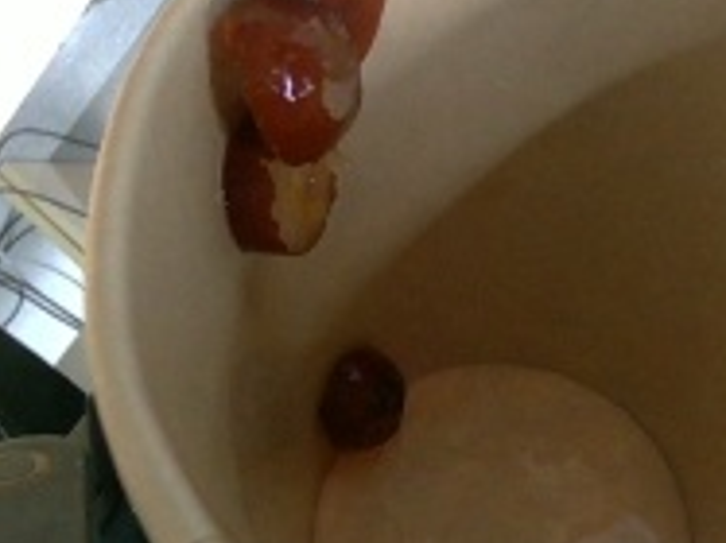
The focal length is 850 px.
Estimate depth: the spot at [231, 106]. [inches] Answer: 4 in
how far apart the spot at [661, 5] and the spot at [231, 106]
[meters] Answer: 0.06 m
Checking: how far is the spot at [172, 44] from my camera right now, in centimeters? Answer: 8 cm
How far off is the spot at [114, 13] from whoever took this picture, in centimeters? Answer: 159 cm
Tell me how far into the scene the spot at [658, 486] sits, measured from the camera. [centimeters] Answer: 15 cm
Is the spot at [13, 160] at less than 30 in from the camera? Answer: no
